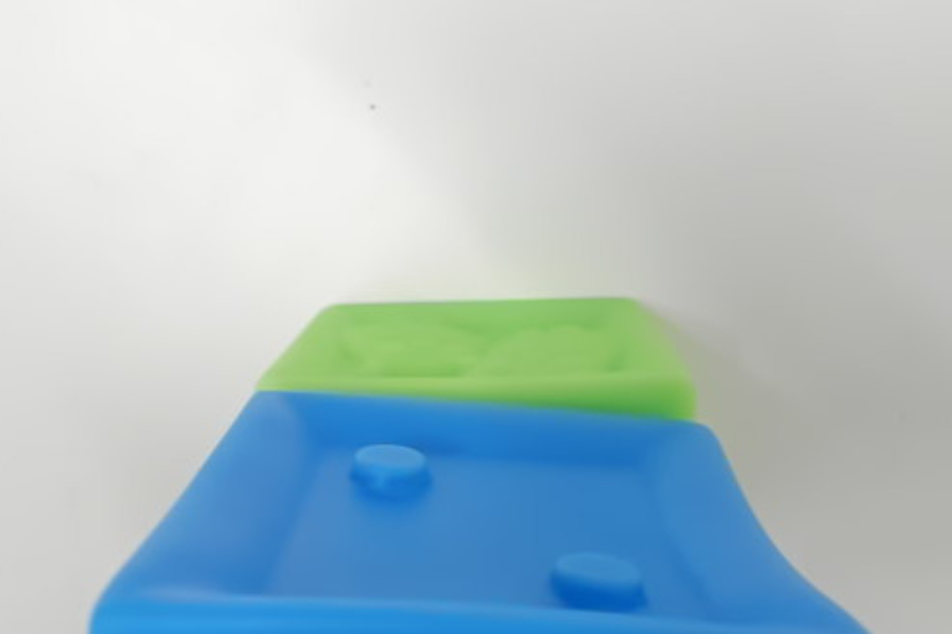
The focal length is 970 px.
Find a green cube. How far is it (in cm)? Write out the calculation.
Position in the image: (487, 357)
Opposite edges: (299, 335), (683, 362)
Apparent span = sqrt((683 - 299)^2 + (362 - 335)^2) = 385 px
Actual span ≈ 5.5 cm
Depth = focal length * actual span / apparent span = 970 * 5.5 / 385 = 13.9 cm
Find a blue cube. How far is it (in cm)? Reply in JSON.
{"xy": [487, 621], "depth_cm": 6.9}
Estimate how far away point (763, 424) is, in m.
0.173
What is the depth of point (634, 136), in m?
0.158
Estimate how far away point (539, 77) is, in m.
0.156
